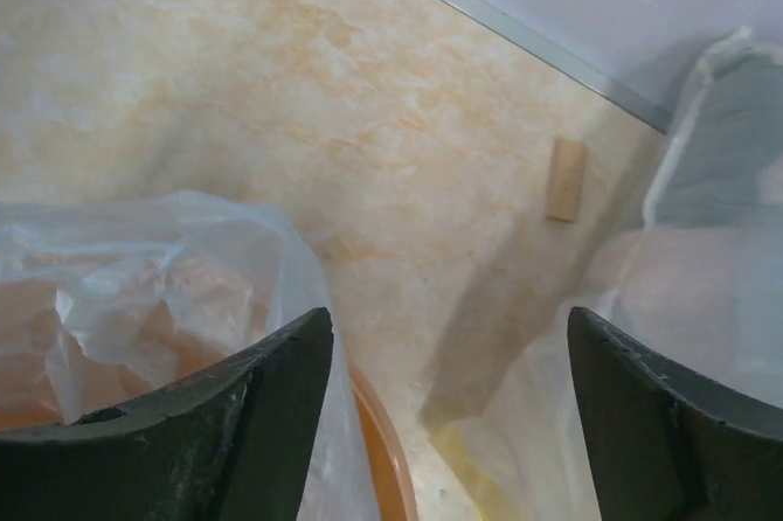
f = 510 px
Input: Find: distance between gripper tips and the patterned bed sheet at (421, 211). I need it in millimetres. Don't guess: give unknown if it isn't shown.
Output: unknown
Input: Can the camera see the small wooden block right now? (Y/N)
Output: Y
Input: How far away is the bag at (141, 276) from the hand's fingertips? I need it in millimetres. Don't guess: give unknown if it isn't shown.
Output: 105 mm
